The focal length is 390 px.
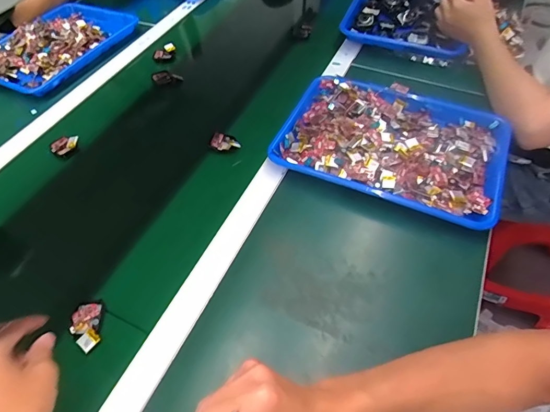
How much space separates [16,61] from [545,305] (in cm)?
147.6

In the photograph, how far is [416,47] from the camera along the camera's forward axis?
781 mm

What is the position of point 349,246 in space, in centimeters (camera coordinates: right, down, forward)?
(10.0, 5.5, 52.8)

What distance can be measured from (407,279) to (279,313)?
0.547ft

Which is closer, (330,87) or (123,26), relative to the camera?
(330,87)

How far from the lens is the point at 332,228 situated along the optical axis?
1.778 ft

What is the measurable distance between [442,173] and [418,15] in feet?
1.541

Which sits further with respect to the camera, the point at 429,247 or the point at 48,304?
the point at 48,304

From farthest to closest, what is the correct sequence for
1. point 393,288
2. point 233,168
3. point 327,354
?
point 233,168, point 393,288, point 327,354

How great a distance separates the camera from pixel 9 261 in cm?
76.8

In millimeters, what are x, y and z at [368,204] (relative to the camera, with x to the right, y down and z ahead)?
(131, -3, 554)

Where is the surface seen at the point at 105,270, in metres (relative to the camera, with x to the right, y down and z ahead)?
(-0.387, 0.149, 0.867)

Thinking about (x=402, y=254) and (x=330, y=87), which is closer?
(x=402, y=254)

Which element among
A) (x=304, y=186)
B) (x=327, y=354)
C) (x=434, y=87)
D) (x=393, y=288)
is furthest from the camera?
(x=434, y=87)

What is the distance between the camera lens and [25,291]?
78.1 centimetres

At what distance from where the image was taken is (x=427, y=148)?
2.020 ft

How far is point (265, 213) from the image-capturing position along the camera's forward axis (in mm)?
543

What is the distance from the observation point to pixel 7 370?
1.043 ft

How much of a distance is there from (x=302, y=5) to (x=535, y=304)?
54.34 inches

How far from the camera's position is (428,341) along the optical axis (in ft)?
1.464

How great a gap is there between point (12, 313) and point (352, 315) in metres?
0.695

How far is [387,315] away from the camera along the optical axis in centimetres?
46.7

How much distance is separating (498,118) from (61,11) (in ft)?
3.262
